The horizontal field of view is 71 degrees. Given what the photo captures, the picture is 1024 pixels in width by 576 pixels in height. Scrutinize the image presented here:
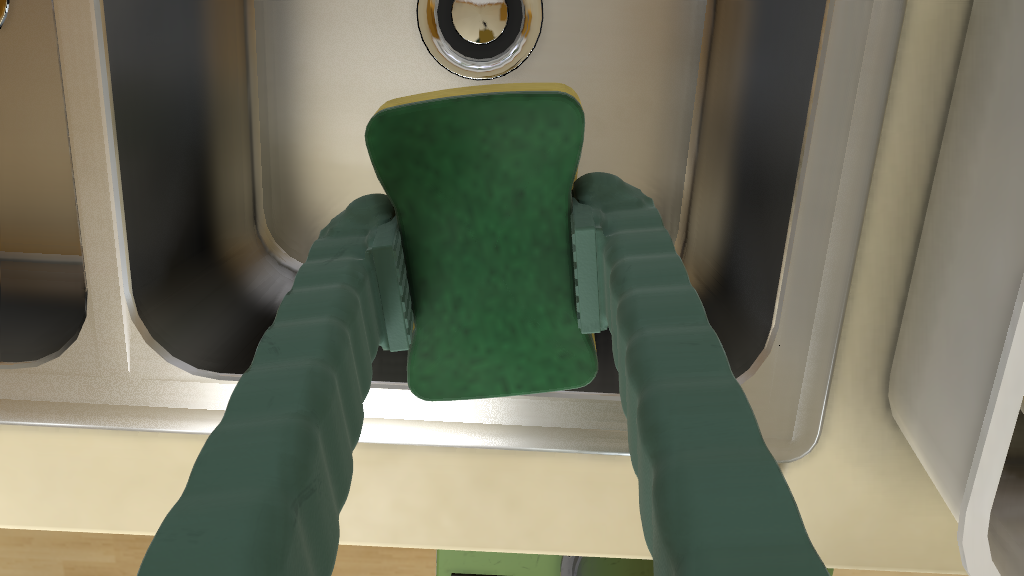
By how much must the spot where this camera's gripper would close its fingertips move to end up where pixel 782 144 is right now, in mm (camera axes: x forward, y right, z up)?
(169, 158, 68)

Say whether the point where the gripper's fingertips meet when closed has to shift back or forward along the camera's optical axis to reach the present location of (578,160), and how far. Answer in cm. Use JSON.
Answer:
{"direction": "back", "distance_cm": 2.7}

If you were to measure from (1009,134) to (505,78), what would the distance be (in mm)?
324

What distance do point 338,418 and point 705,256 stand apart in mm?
422

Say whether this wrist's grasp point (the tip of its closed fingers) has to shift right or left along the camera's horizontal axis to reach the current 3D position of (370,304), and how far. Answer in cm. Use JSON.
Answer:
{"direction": "left", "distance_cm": 3.1}

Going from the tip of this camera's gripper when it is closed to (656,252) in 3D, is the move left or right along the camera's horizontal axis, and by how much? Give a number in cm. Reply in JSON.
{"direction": "right", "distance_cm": 4.3}

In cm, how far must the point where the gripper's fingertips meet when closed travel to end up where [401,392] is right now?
20.6

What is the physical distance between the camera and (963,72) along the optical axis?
35.7cm

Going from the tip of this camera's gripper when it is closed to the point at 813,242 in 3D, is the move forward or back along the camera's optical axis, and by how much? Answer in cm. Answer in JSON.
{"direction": "forward", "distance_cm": 15.8}

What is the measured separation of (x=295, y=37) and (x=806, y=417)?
432 millimetres

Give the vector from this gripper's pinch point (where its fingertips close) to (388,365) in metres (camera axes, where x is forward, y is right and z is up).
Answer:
(0.205, -0.068, -0.060)

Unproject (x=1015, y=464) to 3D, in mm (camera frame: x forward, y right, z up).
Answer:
(417, 292, -102)

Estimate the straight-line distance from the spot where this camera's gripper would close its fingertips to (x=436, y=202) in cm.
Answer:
3.0

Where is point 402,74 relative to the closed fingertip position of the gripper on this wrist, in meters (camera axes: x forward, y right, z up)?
(0.299, -0.074, 0.145)

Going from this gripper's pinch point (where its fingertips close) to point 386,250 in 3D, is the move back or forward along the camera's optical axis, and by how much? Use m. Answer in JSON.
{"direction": "back", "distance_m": 0.037}

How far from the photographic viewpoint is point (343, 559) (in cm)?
154.3

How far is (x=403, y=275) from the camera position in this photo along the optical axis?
20.9 cm

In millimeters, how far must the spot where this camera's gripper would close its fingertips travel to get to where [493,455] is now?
228

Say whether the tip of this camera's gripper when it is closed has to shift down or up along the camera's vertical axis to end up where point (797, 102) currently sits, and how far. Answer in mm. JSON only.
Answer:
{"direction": "up", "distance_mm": 87}

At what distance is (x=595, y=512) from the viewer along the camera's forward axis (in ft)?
1.453
